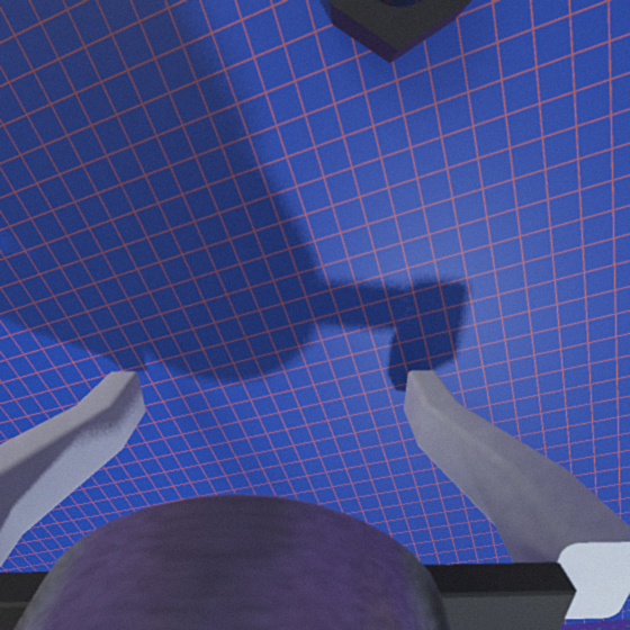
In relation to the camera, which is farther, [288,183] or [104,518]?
[104,518]

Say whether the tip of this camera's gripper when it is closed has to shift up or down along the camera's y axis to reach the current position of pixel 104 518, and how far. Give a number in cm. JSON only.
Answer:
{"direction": "down", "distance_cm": 7.4}

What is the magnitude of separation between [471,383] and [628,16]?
114 millimetres

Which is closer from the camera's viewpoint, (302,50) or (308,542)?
(308,542)

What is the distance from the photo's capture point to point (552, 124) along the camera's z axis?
0.108 metres

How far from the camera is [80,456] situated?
0.106 metres

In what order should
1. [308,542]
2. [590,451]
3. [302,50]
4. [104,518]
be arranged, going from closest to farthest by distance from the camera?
[308,542] → [302,50] → [590,451] → [104,518]

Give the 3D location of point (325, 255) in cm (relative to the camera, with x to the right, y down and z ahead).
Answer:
(0.4, -2.0, 12.8)

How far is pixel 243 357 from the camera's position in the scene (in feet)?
0.481

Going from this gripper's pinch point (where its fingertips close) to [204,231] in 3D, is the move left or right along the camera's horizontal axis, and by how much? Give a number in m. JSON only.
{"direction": "left", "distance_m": 0.023}

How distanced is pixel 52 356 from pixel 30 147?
78 millimetres

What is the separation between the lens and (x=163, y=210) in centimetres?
12.6

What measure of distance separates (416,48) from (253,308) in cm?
9.2

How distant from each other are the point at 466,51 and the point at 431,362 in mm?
97

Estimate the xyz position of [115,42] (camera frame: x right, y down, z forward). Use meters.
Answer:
(-0.056, -0.077, 0.107)

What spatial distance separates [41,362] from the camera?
15.4 cm

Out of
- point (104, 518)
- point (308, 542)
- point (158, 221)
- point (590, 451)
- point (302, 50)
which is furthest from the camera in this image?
point (104, 518)

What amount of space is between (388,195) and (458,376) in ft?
0.237

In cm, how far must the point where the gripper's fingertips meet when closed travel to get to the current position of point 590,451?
12.9

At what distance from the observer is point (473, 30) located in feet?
0.330

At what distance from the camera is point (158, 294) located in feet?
0.453

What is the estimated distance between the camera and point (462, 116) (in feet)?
0.356

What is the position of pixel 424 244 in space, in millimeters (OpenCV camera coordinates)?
(36, -23, 124)

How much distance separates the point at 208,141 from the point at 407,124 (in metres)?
0.060

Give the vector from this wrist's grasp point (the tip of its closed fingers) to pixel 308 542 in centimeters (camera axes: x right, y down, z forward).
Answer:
(1.3, 0.1, -8.7)

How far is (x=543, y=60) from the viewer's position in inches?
4.02
